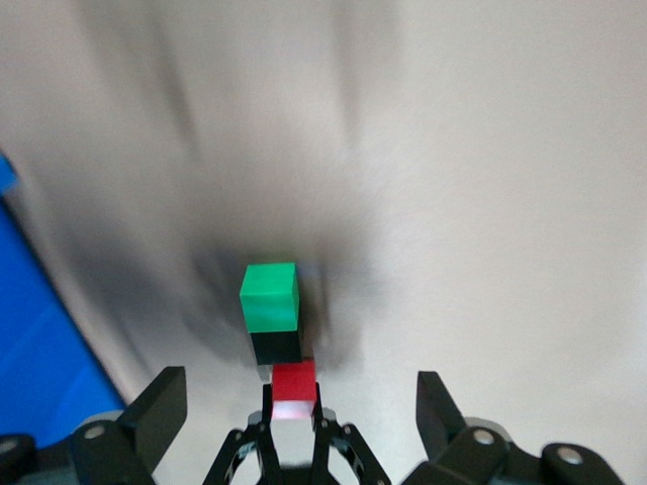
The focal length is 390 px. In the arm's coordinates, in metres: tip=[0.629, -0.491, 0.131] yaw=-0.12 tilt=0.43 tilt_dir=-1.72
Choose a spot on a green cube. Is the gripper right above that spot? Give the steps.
Green cube: pixel (268, 290)
Spot straight below the gripper: (312, 257)
Error right in the picture ~ -0.026 m
Error up in the picture ~ -0.004 m
Picture right, in the arm's axes = (cos(yaw), sin(yaw)) = (cos(-0.12), sin(-0.12)) = (0.993, -0.120)
Picture up, in the arm's axes = (-sin(yaw), cos(yaw)) = (0.120, 0.993)
Move = error right * picture right + error up * picture up = -0.026 * (0.993, -0.120) + (-0.004) * (0.120, 0.993) = (-0.026, -0.001) m
Goal = tip + move = (0.629, -0.491) + (-0.026, -0.001) = (0.603, -0.492) m
Length of the move = sqrt((-0.026)**2 + (-0.001)**2) = 0.026 m
Lined up (within 0.02 m)? 0.026 >= 0.02, so no
